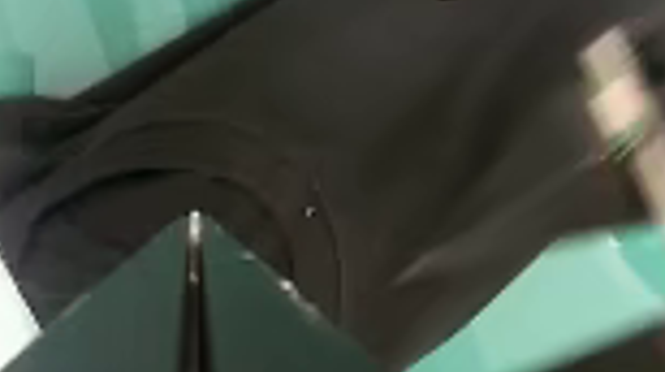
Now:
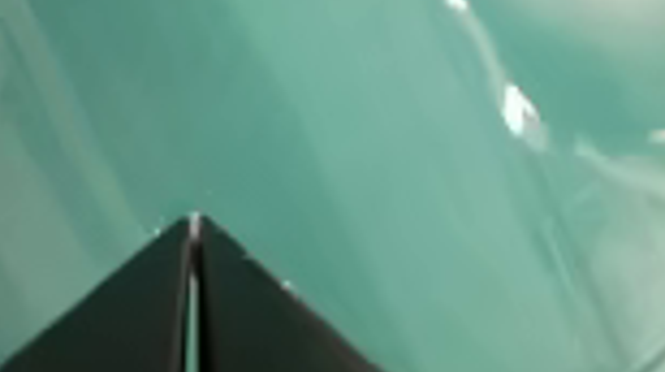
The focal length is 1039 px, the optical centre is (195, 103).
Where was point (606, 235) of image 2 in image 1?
out of view
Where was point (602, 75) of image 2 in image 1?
out of view
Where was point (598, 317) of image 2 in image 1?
out of view
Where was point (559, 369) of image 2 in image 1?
out of view
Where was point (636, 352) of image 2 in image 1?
out of view
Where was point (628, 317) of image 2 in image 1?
out of view
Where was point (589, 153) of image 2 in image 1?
out of view
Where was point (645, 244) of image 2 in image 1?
out of view
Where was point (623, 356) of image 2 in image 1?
out of view
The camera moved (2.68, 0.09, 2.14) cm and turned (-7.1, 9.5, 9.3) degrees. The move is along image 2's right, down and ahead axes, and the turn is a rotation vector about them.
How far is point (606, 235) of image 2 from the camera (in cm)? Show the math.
In image 1: out of view, so can't triangulate
Estimated depth: about 53.1 cm
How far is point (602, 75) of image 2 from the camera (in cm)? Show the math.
In image 1: out of view, so can't triangulate
Estimated depth: about 52.3 cm
